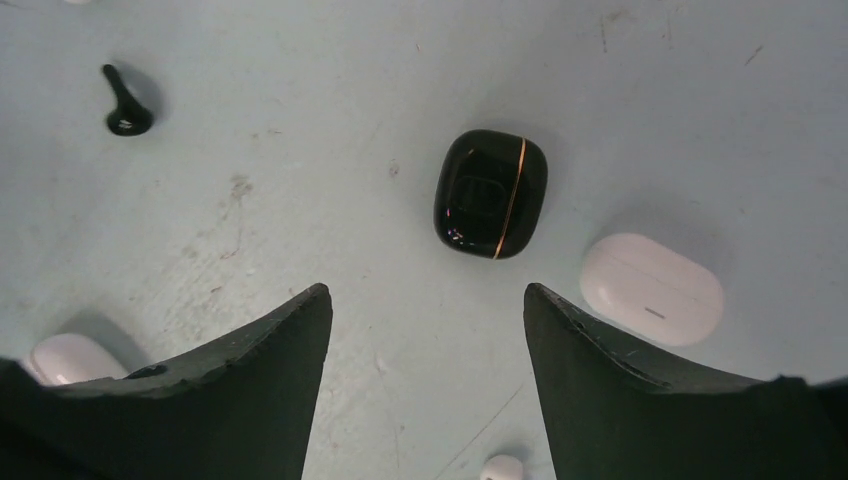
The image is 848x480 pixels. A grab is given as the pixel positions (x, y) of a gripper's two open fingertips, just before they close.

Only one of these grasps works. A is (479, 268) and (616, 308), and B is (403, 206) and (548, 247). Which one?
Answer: B

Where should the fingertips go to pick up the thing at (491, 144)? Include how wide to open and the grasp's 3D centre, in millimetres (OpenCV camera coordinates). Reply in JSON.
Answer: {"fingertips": [[412, 184], [561, 201]], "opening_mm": 67, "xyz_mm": [27, -21, 192]}

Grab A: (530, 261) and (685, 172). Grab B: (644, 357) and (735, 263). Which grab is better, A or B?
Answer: B

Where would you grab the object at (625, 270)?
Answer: [[611, 333], [676, 226]]

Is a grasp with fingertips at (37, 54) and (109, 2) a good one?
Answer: No

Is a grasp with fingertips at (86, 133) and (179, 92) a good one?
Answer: Yes

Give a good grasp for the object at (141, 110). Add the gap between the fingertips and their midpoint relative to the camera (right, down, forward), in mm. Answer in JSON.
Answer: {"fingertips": [[97, 121], [168, 102]], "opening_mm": 34, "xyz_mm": [-130, -57, 188]}

